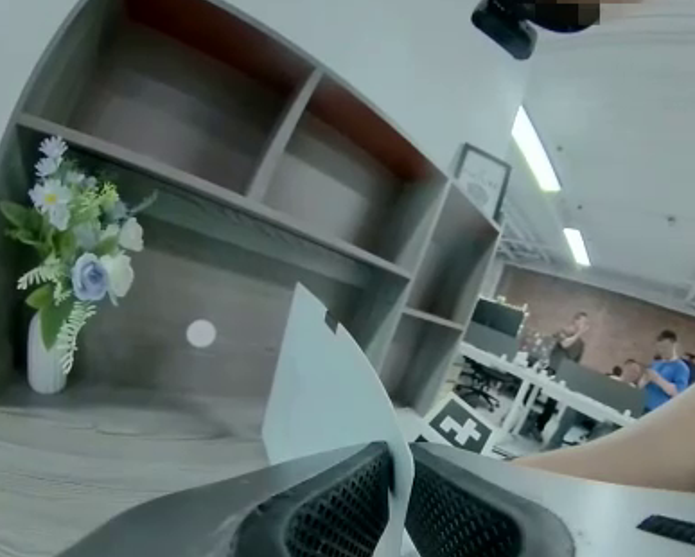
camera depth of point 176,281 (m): 0.4
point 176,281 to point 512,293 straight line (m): 5.7
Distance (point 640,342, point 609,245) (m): 1.9
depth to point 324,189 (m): 0.5
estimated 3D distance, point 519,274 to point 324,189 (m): 5.6
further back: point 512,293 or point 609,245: point 512,293
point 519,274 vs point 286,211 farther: point 519,274
